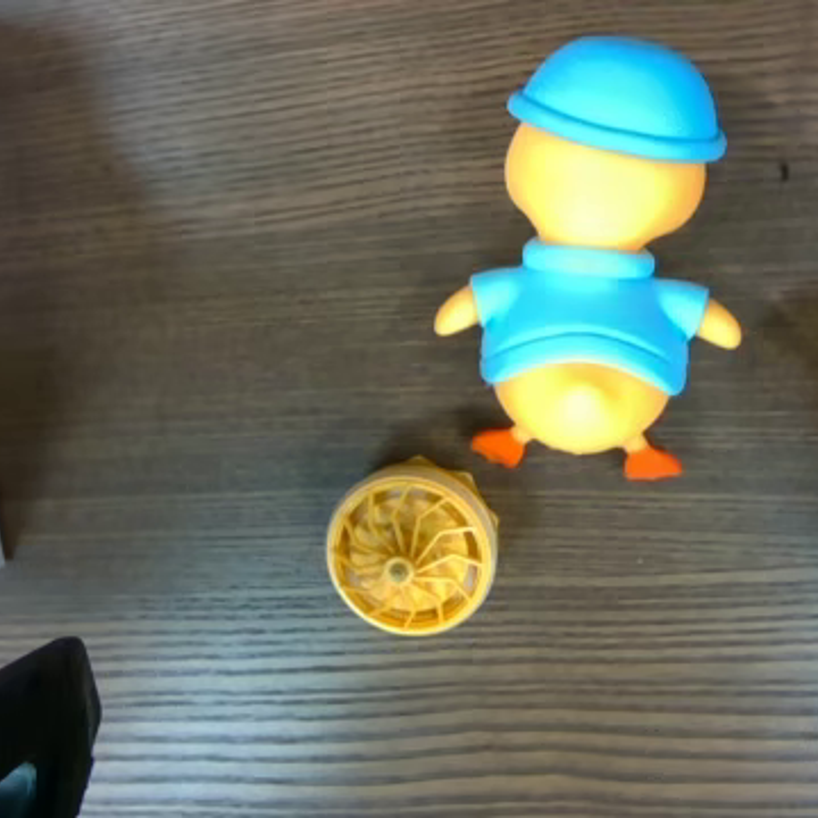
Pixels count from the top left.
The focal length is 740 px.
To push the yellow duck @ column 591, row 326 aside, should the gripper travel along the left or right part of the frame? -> right
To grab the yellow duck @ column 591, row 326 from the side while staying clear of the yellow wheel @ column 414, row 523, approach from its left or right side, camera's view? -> right
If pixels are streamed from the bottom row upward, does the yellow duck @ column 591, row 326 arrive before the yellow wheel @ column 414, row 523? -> no
